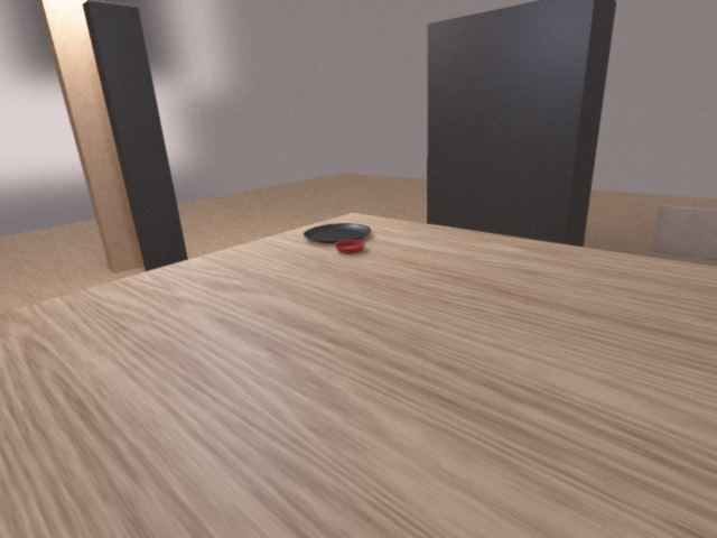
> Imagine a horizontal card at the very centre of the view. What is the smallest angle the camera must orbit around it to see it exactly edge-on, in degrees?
20
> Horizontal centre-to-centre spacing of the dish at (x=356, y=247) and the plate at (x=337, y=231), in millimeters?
105
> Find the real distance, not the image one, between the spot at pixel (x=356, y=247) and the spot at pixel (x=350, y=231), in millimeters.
115
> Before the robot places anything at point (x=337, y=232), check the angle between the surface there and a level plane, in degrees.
2
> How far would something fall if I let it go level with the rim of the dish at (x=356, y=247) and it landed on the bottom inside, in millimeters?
10
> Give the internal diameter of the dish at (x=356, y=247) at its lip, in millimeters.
52
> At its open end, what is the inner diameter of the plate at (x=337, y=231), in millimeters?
132
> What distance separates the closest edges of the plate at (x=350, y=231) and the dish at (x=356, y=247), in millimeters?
7
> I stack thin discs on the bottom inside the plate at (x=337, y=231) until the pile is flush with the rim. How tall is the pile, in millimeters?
8
